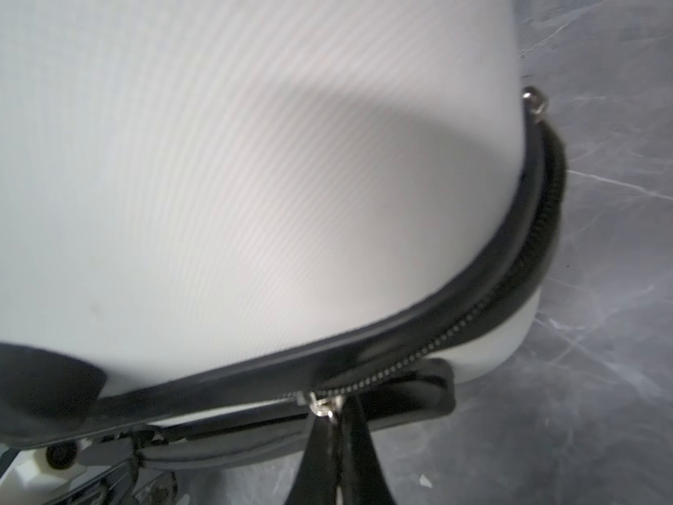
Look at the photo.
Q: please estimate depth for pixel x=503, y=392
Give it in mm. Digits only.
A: 145
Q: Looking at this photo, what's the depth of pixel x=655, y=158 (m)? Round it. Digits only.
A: 0.16
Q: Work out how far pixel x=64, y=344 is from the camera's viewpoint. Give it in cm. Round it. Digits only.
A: 7
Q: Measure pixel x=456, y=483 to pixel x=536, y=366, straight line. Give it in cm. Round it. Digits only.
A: 7
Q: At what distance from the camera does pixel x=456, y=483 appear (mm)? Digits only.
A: 136
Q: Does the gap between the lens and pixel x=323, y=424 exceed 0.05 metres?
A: Yes.
